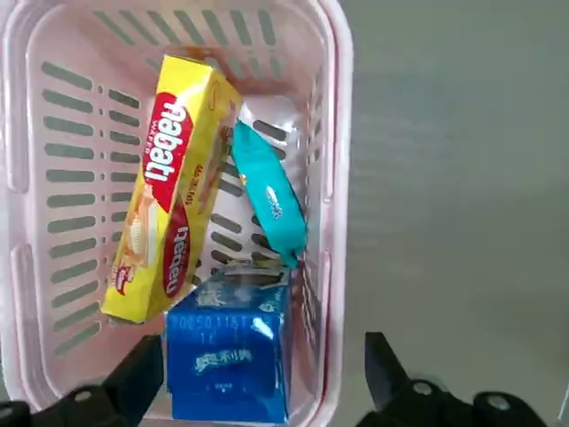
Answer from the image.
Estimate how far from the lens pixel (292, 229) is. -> 29.5 centimetres
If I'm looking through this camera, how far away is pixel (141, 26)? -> 22.1 centimetres
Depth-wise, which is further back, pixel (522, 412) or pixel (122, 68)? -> Pixel (122, 68)
